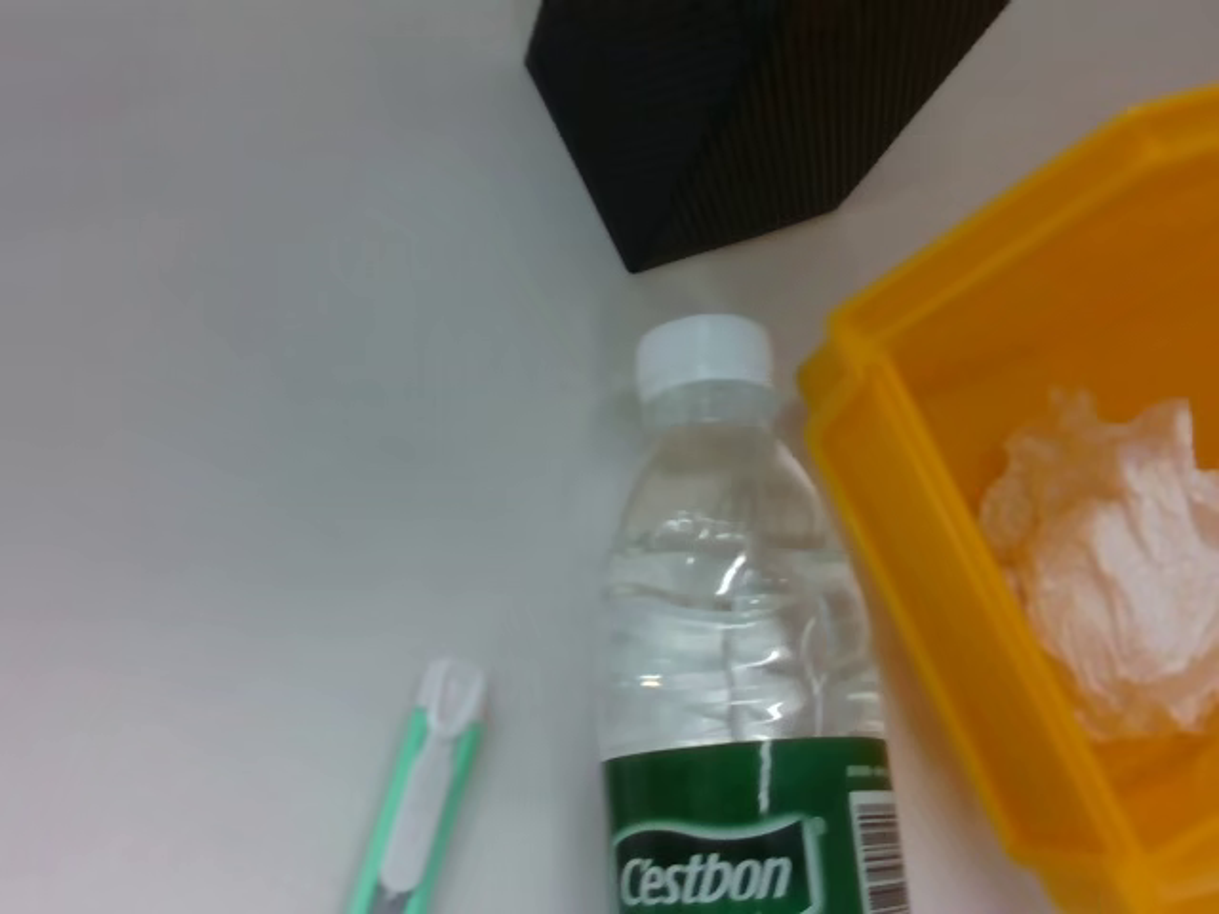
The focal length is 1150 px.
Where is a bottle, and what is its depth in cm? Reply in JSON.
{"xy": [743, 724], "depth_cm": 20.9}
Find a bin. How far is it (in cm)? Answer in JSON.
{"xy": [1080, 284], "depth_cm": 26.8}
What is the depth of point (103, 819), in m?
0.235
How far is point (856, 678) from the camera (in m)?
0.221
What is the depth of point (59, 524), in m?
0.251
